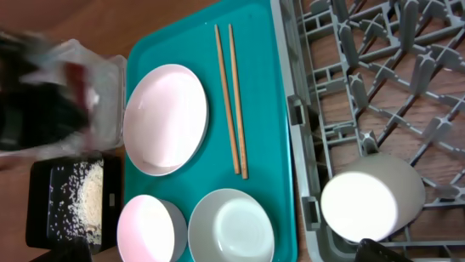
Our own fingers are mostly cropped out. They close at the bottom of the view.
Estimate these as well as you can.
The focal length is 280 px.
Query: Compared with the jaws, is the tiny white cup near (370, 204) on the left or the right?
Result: Right, no doubt.
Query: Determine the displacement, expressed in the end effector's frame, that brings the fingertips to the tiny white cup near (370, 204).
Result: You'd move 4.4 inches to the right, 2.0 inches down and 4.0 inches forward.
